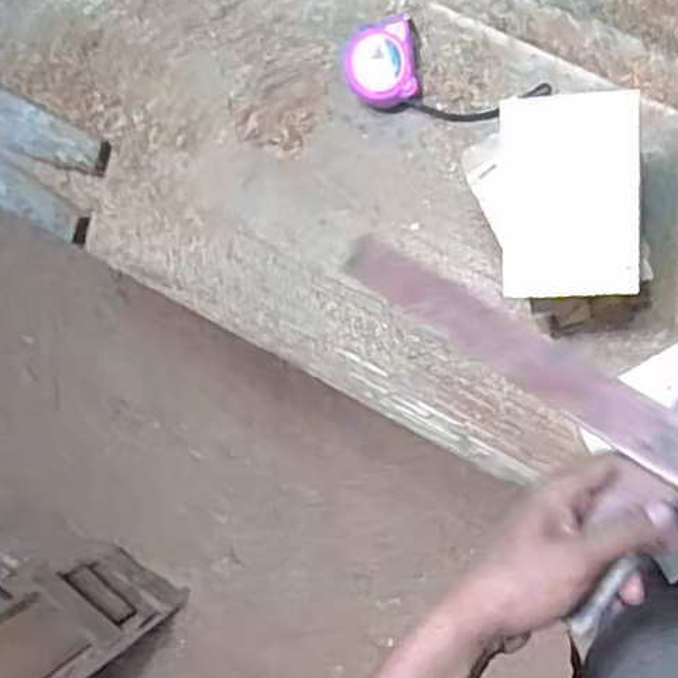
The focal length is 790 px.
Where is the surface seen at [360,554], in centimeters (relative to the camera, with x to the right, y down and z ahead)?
(4.4, 40.7, 147.5)

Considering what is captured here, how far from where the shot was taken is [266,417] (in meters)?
1.541

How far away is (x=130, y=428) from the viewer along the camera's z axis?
1.687 m

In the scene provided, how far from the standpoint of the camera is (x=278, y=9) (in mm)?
856

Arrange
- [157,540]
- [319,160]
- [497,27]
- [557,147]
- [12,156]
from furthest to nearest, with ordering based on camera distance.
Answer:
[157,540] > [12,156] > [319,160] > [497,27] > [557,147]

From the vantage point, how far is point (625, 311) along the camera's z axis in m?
0.708

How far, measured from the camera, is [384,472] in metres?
1.443

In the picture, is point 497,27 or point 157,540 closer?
point 497,27

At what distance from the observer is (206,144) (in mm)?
891

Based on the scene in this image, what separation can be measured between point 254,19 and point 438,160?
243 millimetres

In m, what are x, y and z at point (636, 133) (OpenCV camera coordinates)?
(0.223, -0.154, 0.582)

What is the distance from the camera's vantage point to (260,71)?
2.824 feet

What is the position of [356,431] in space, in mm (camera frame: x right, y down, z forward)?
(37, 171, 1450)

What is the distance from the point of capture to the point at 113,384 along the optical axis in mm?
1681

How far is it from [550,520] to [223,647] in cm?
134.8

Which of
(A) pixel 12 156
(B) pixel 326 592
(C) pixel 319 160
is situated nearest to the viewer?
(C) pixel 319 160

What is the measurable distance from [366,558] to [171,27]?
945 millimetres

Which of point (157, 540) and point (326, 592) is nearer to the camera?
point (326, 592)

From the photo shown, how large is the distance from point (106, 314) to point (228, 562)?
20.98 inches

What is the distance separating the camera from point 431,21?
784 mm

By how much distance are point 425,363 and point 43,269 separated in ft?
3.779

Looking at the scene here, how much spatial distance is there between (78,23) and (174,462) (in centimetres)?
90.4
